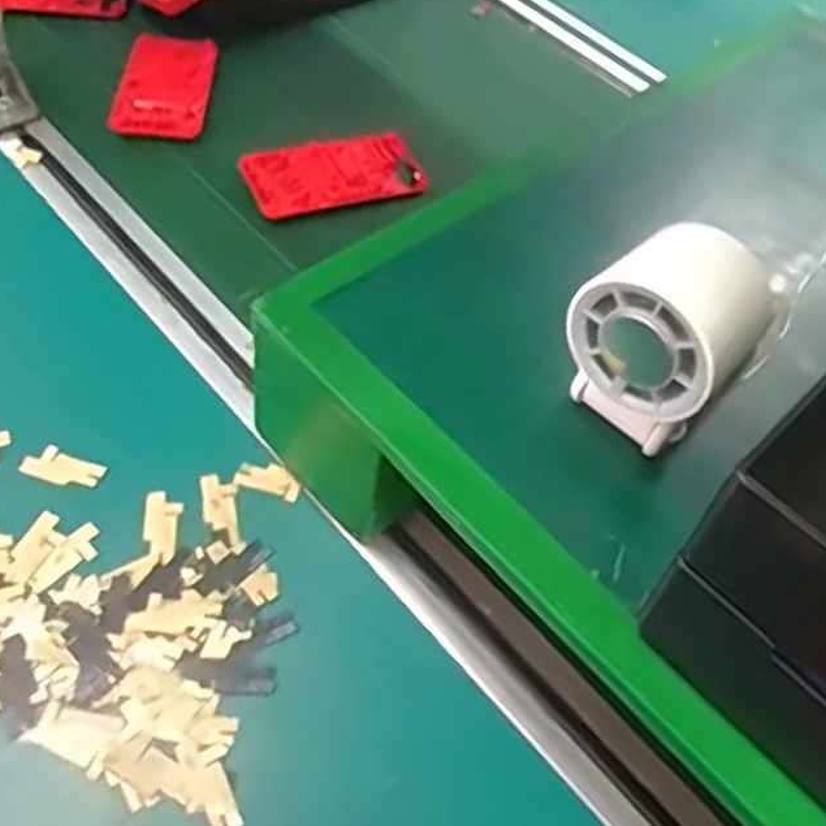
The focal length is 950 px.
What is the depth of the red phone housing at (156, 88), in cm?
70.7
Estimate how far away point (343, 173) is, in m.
0.663
